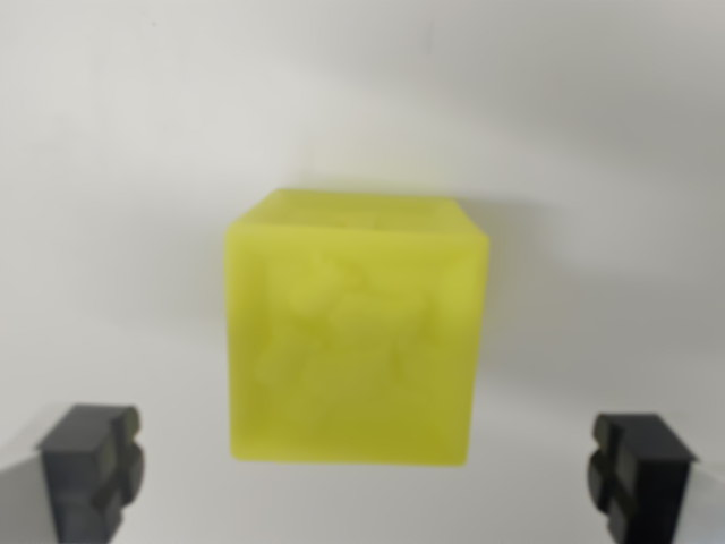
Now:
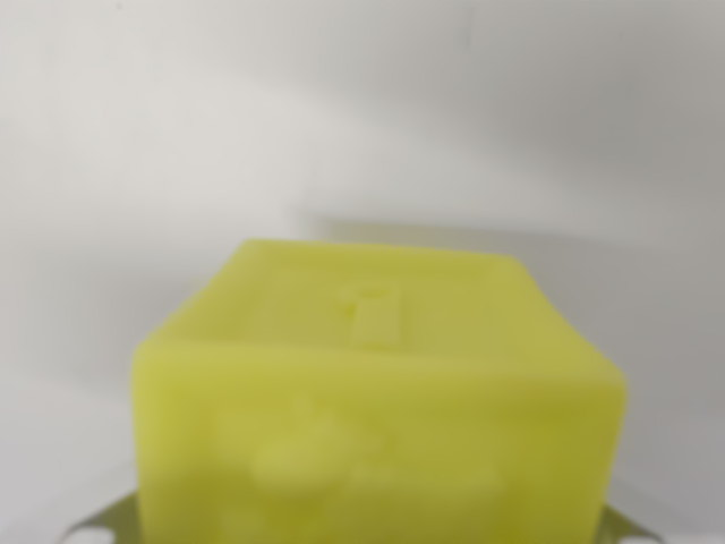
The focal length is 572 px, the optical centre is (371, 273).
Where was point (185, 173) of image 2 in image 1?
[205, 156]
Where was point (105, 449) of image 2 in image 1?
[141, 387]
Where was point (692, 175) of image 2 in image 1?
[613, 150]
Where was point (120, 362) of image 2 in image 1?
[153, 313]
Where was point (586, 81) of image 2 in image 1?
[524, 76]
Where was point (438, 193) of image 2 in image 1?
[410, 169]
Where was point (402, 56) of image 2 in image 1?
[377, 58]
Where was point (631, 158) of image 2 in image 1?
[563, 137]
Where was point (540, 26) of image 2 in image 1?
[486, 33]
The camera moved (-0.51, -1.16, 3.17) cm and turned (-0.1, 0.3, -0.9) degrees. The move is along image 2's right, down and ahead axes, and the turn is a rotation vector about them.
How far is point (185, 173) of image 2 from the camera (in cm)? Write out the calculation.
Same point in image 1: (205, 156)
Lens distortion: small
With the camera's turn undone = (205, 156) rotated by (0.1, -0.3, 0.9) degrees = (204, 152)
Shift in y = 152 - 173 = -21 px
Pixels from centre = 152 - 273 = -121 px
Depth = (focal length * move down - pixels from centre * move ahead) / shift = (572 * (-1.16) - (-121) * 3.17) / (-21) = (-663.52 - (-383.57)) / (-21) = -279.95 / (-21) = 13.3 cm
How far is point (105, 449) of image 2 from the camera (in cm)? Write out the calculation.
Same point in image 1: (141, 387)
Lens distortion: small
With the camera's turn undone = (141, 387) rotated by (0.1, -0.3, 0.9) degrees = (136, 383)
Shift in y = 383 - 449 = -66 px
Pixels from centre = 383 - 273 = 110 px
Depth = (focal length * move down - pixels from centre * move ahead) / shift = (572 * (-1.16) - 110 * 3.17) / (-66) = (-663.52 - 348.7) / (-66) = -1012.22 / (-66) = 15.3 cm
